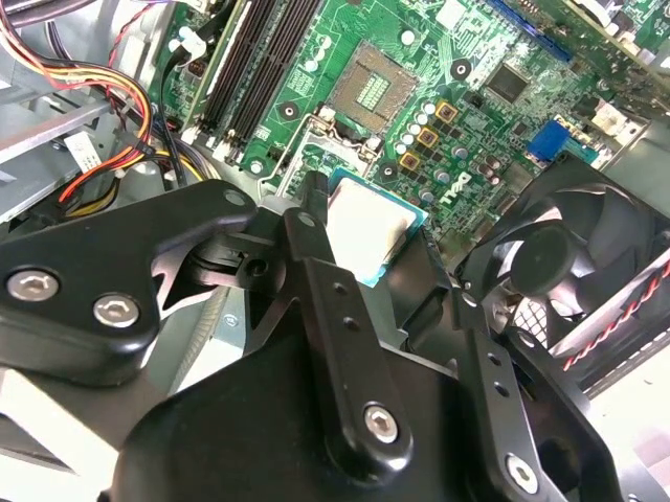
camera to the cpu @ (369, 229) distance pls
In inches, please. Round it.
6 inches.
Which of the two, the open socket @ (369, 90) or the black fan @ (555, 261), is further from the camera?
The open socket.
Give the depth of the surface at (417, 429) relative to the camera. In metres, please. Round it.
0.07 metres.
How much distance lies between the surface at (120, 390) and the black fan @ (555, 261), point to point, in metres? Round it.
0.18 metres.
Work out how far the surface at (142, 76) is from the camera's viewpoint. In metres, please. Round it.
0.26 metres.
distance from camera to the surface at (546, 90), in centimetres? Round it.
25 centimetres.
